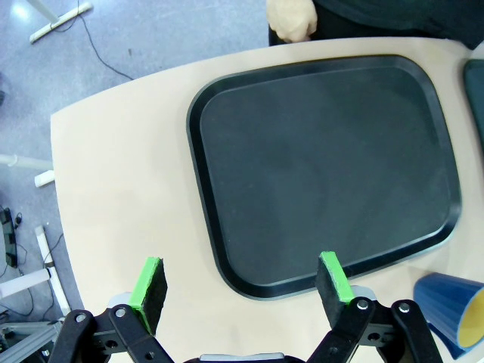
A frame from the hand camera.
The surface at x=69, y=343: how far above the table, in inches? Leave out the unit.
9.5
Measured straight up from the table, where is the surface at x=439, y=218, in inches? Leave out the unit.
0.0
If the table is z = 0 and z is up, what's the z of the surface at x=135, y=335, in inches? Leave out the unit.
9.2
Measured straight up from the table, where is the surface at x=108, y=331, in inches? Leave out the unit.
9.0
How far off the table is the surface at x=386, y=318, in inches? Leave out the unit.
8.8
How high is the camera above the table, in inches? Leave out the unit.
12.4
